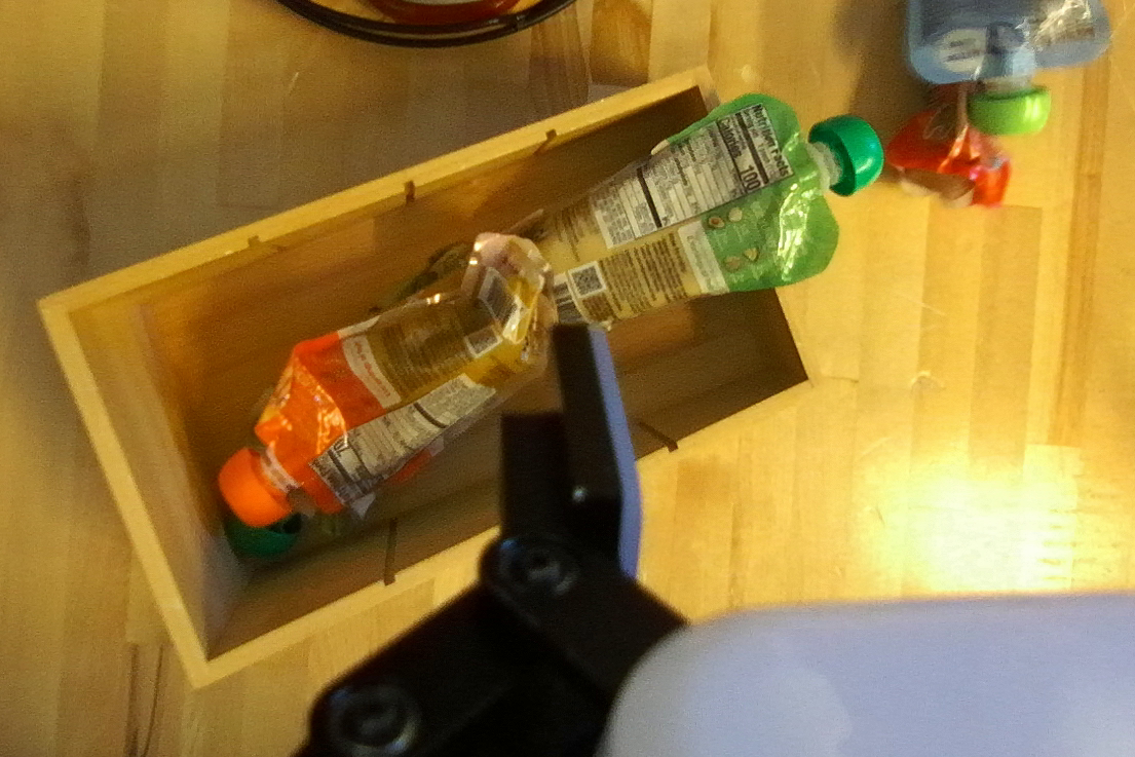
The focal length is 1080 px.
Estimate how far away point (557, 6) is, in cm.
47.6
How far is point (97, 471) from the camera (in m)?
0.497
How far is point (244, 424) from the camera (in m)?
0.491
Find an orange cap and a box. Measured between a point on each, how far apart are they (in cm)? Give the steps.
Orange cap: pixel (256, 501), depth: about 42.8 cm
Box: pixel (174, 332), depth: about 48.5 cm
Offset in the image plane: about 8.1 cm
Depth offset = 48.5 - 42.8 = 5.7 cm
Distance = sqrt(offset in the image plane^2 + depth offset^2) = sqrt(8.1^2 + 5.7^2) = 9.9 cm
